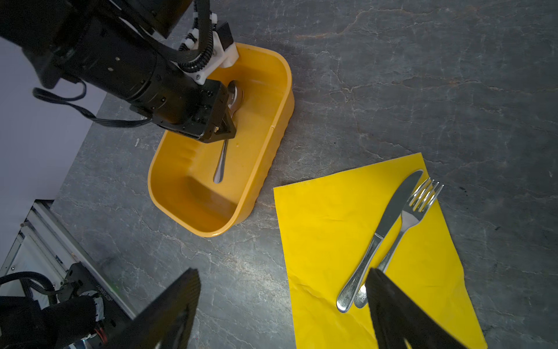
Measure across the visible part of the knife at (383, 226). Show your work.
Actual size ≈ 18.4 cm
Edge pixels: (339, 310), (414, 171)
Size in the image = sqrt((414 - 339)^2 + (310 - 171)^2) = 158 px
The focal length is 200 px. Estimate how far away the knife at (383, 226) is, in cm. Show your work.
Depth = focal length * actual size / size in the image = 200 * 18.4 / 158 = 23.3 cm
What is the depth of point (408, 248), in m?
0.23
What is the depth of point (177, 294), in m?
0.09
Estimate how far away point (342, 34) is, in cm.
31.0
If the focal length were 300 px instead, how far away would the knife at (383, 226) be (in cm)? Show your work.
Depth = focal length * actual size / size in the image = 300 * 18.4 / 158 = 34.9 cm
